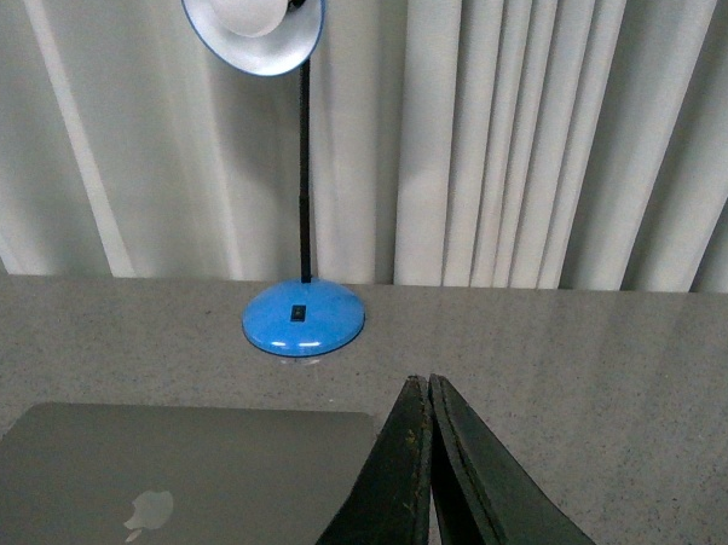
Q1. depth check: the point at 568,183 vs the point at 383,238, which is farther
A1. the point at 383,238

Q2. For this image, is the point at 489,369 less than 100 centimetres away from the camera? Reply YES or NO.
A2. YES

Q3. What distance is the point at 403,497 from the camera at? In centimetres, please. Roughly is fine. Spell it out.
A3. six centimetres

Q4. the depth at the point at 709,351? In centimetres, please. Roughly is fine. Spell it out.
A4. fifty-two centimetres

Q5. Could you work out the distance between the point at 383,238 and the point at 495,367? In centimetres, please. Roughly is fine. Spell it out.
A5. twenty-three centimetres

